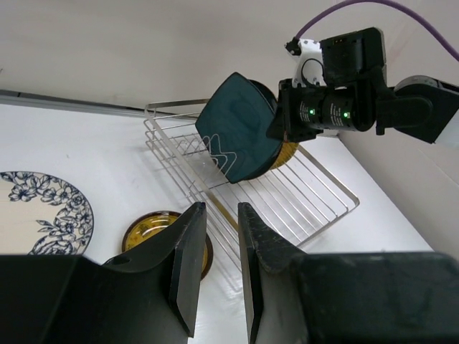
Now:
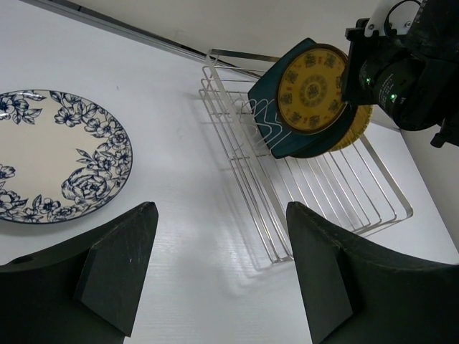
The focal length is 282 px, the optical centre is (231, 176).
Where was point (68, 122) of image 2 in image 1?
[23, 197]
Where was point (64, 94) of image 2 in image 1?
[16, 172]
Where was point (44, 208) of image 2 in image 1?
hidden
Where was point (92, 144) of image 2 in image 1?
[51, 212]
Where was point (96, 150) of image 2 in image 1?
[56, 217]
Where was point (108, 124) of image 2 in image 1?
[64, 190]
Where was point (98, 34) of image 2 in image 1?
[40, 113]
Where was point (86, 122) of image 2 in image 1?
[41, 193]
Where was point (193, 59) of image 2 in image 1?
[133, 116]
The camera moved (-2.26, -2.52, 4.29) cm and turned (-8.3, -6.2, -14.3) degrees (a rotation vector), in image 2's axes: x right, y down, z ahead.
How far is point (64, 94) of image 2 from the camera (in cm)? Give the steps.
In image 1: (16, 172)
Lens distortion: small
Corrected for the turn = (16, 172) rotated by (8.3, 6.2, 14.3) degrees = (68, 86)
Disparity in y = 86 - 94 = -8 px, too small to triangulate
Depth by eye ≈ 42.8 cm
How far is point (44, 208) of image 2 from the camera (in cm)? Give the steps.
In image 1: hidden, so can't triangulate
Depth by eye ≈ 34.9 cm
